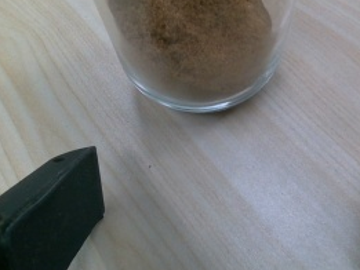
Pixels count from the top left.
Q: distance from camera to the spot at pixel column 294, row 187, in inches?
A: 5.0 in
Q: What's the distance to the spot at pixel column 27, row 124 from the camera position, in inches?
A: 6.4 in
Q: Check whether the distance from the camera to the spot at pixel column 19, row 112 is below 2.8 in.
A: no
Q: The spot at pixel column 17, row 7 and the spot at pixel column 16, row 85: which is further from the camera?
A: the spot at pixel column 17, row 7
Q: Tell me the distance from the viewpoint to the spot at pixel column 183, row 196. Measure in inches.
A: 5.2 in
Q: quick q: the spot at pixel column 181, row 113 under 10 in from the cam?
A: yes
